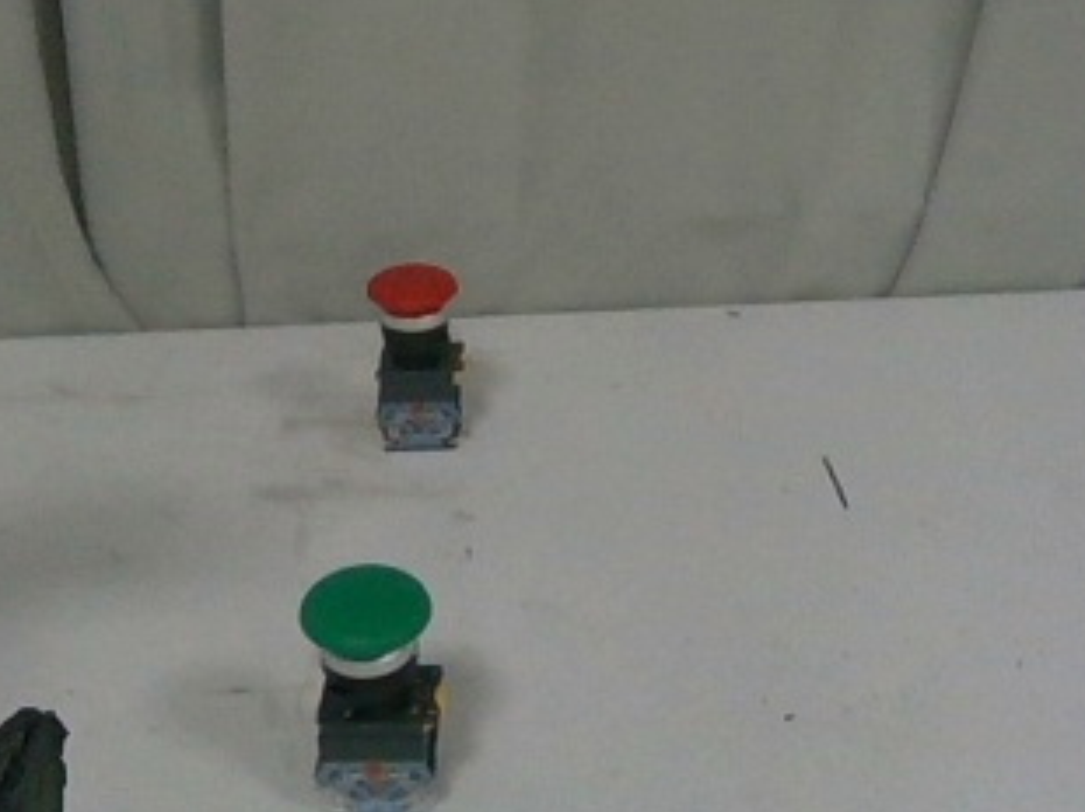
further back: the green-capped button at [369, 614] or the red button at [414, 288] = the red button
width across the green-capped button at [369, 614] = 0.036m
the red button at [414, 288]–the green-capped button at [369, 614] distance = 0.215m
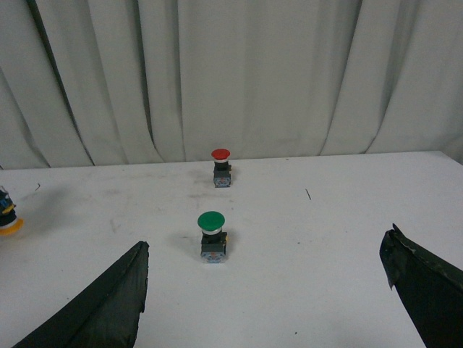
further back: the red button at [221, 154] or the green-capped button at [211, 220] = the red button
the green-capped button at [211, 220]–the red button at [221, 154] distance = 0.213m
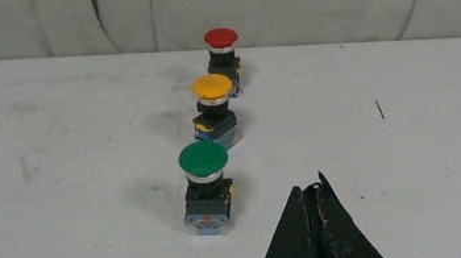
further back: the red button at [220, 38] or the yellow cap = the red button
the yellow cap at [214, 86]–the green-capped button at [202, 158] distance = 0.108m
